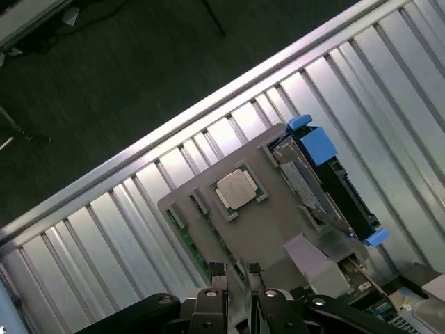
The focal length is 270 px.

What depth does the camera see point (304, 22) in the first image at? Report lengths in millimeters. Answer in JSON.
{"estimate_mm": 1215}
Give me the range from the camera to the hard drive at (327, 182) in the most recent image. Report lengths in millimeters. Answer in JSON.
{"estimate_mm": 222}
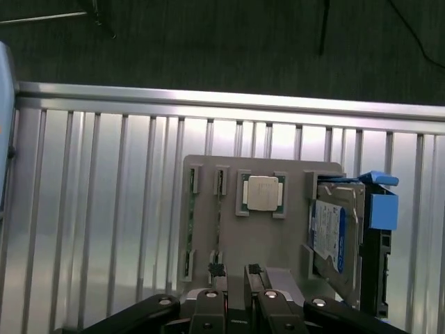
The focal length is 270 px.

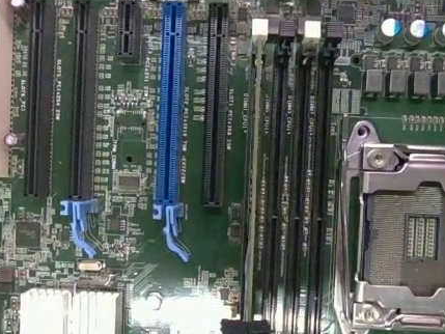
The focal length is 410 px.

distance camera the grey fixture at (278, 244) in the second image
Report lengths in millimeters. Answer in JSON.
{"estimate_mm": 355}
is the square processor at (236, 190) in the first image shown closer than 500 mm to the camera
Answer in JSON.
{"estimate": true}
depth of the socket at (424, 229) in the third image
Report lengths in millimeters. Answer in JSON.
{"estimate_mm": 181}
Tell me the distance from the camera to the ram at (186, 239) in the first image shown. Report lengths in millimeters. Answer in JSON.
{"estimate_mm": 357}
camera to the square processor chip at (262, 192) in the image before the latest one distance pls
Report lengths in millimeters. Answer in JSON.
{"estimate_mm": 345}
